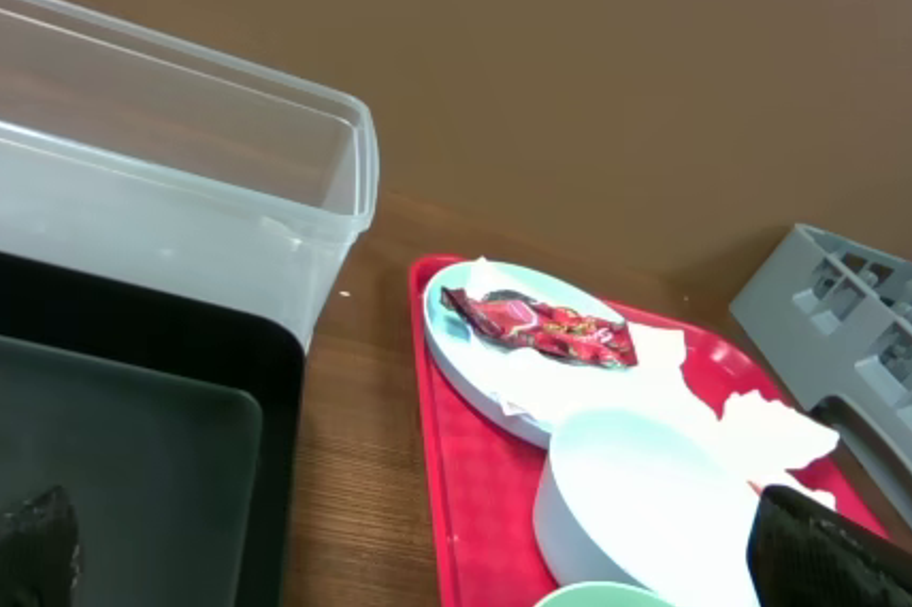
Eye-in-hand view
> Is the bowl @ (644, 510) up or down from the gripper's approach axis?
down
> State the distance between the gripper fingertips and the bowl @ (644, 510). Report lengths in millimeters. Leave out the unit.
276
